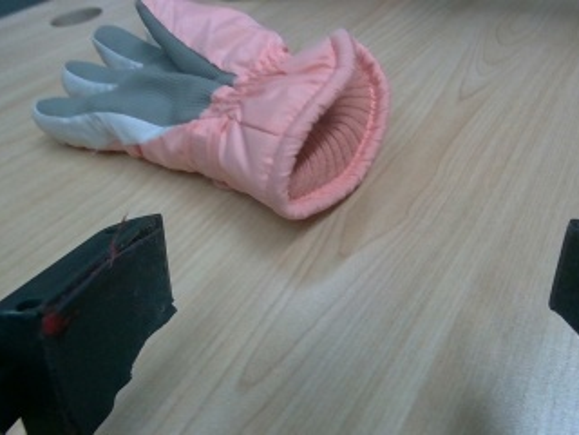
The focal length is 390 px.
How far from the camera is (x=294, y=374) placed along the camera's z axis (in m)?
0.124

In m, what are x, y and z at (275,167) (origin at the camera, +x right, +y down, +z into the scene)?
(-0.005, -0.018, 0.146)

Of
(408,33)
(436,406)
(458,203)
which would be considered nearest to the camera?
(436,406)

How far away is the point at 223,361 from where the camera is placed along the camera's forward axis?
0.430ft

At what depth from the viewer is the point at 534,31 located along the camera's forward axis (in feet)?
0.855

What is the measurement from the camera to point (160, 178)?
0.673 ft

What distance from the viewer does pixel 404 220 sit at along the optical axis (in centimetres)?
16.1

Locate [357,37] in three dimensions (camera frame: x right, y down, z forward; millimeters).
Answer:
(51, -135, 290)

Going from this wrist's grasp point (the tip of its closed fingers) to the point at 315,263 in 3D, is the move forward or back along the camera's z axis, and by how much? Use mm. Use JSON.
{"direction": "forward", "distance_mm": 40}

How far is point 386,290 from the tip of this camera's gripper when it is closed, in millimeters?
36

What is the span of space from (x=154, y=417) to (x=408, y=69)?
0.231 m

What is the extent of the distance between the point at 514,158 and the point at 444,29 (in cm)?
15.3

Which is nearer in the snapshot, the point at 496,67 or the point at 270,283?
the point at 270,283

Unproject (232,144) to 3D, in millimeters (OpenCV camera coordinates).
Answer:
(-22, -29, 159)

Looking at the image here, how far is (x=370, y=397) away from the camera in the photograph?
0.115 metres

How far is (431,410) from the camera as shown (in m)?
0.109

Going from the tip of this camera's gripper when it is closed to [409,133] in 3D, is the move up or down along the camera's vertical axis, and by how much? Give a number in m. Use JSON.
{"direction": "up", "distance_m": 0.052}

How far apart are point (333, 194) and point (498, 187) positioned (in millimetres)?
73

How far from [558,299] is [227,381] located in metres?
0.097

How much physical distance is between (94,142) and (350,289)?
0.162m

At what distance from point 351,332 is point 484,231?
2.70 inches

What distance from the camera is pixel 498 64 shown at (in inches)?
9.33

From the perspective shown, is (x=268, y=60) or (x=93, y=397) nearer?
(x=93, y=397)

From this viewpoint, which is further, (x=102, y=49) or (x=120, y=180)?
(x=102, y=49)

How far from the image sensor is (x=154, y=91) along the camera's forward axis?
20.3cm

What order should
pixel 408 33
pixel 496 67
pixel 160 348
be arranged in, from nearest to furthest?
pixel 160 348, pixel 496 67, pixel 408 33

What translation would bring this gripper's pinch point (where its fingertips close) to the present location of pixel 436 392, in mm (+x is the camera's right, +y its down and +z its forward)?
(24, 44, 0)
